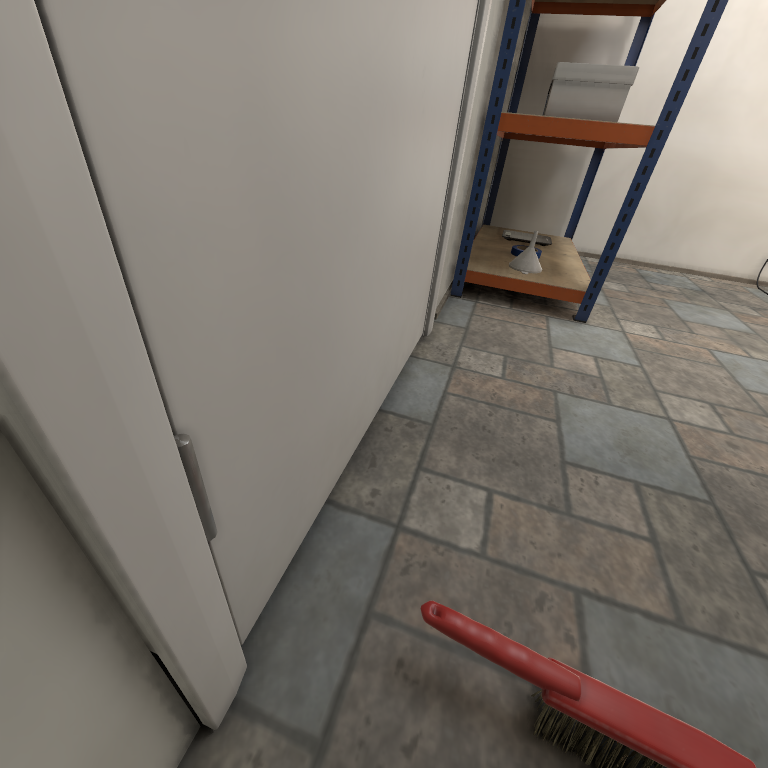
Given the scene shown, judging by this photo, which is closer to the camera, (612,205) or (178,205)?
(178,205)

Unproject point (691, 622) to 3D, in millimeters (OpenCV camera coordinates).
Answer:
(367, 285, 433)

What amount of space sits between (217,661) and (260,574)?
0.269ft

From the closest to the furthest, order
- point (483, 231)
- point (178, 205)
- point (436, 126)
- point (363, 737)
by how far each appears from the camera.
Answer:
point (178, 205) < point (363, 737) < point (436, 126) < point (483, 231)

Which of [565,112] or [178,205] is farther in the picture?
[565,112]

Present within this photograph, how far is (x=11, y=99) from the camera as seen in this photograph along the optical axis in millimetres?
96

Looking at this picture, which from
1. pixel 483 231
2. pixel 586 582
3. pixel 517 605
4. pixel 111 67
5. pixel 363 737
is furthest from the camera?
pixel 483 231

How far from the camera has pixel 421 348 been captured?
93.9 cm

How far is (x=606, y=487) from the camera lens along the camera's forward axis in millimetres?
599

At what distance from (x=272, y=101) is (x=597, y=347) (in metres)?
1.071

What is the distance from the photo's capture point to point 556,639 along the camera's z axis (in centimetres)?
40.5

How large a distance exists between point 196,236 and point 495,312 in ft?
3.664

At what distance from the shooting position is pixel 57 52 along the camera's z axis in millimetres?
114

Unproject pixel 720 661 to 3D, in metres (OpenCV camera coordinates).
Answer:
(0.372, 0.307, 0.402)

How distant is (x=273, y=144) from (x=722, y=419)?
39.99 inches

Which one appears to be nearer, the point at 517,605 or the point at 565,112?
the point at 517,605

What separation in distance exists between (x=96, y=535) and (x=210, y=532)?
9.7cm

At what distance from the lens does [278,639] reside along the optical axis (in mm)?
381

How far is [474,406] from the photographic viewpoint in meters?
0.751

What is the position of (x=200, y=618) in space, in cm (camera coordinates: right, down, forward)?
(-12.5, 16.0, 24.8)

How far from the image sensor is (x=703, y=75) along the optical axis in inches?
59.25

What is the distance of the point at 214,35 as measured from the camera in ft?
0.540

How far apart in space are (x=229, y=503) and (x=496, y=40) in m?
1.222
